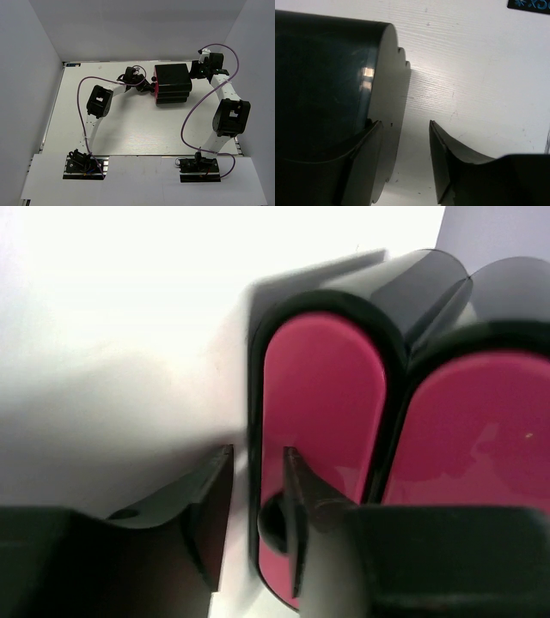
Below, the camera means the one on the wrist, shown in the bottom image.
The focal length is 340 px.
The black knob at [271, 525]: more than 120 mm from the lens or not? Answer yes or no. yes
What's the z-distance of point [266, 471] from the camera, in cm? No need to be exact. about 15 cm
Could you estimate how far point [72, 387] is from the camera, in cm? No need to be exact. about 8 cm
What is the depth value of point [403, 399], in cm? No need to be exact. about 12 cm
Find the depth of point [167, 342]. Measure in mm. about 100 mm
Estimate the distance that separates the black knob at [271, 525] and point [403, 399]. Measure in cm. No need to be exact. about 8 cm
